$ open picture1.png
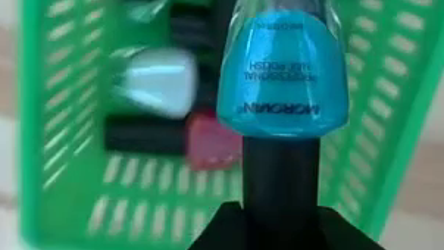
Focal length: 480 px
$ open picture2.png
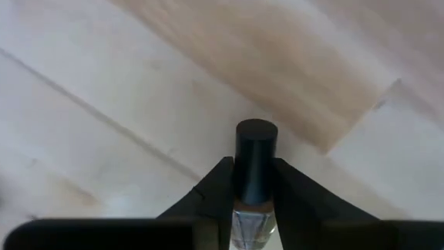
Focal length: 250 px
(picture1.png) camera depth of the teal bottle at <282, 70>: 3.2 in
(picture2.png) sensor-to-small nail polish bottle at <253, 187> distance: 3.6 in
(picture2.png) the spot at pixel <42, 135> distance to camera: 4.8 in
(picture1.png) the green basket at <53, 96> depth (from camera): 5.6 in
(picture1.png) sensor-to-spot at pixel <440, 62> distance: 5.1 in
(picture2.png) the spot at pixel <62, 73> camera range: 4.3 in
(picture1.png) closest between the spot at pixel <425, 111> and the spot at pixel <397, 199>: The spot at pixel <425, 111>
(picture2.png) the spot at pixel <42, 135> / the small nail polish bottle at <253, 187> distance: 4.1 in
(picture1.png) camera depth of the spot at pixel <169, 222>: 6.8 in
